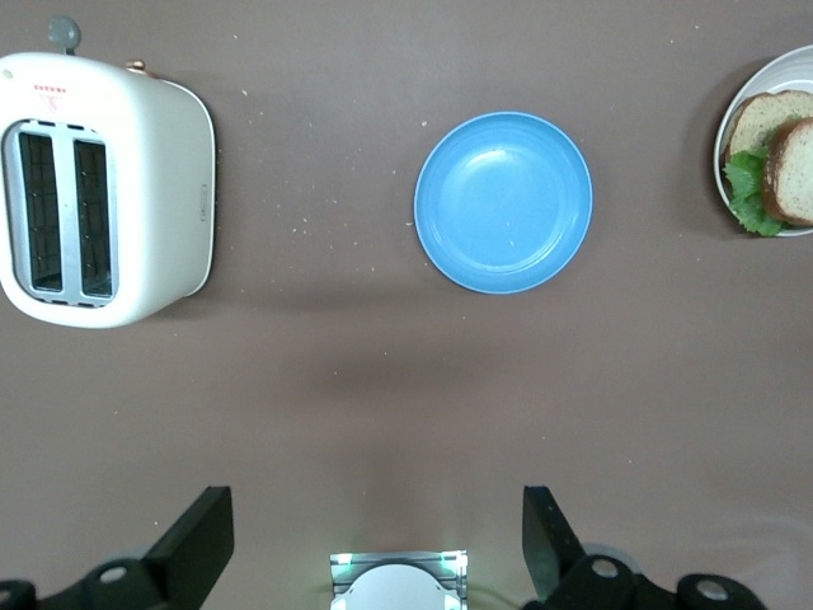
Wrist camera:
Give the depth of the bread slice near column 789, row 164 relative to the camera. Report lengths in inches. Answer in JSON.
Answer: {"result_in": 19.9}
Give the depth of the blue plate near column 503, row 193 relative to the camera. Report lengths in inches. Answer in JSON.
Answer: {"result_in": 22.0}
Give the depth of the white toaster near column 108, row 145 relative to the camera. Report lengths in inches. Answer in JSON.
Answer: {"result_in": 15.2}
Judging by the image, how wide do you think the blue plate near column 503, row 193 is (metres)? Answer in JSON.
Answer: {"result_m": 0.198}
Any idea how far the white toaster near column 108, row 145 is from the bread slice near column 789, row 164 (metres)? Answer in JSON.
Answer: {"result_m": 0.642}
